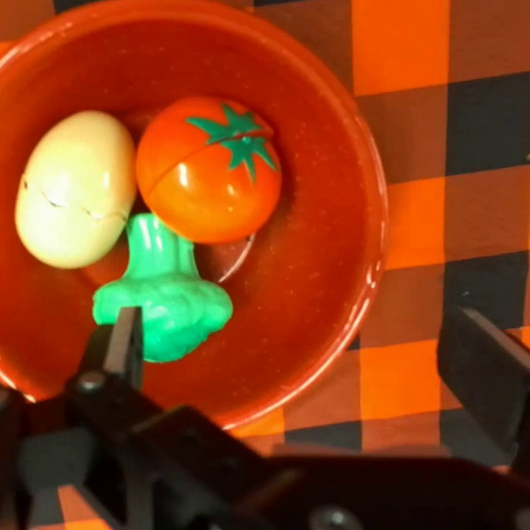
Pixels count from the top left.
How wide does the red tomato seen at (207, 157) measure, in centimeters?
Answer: 5.4 cm
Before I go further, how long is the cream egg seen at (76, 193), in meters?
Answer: 0.063 m
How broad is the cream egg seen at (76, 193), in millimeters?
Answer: 43 mm
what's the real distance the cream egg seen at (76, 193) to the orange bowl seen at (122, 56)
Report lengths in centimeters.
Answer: 5.4 cm
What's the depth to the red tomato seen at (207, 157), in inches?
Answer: 7.4 in
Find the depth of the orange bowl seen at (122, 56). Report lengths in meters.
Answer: 0.201 m
